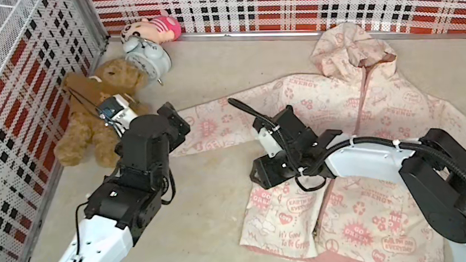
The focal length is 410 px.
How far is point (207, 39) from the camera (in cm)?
130.0
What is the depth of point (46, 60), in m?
0.998
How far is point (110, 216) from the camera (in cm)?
53.7
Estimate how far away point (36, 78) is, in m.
0.960
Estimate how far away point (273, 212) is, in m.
0.884
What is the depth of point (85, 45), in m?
1.200
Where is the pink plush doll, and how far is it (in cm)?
(160, 29), 117.7 cm
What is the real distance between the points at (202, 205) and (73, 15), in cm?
65.1
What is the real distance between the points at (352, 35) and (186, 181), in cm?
61.9
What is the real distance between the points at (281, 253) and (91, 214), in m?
0.427
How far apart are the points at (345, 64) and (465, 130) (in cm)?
33.9
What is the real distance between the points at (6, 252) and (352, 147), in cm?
75.5
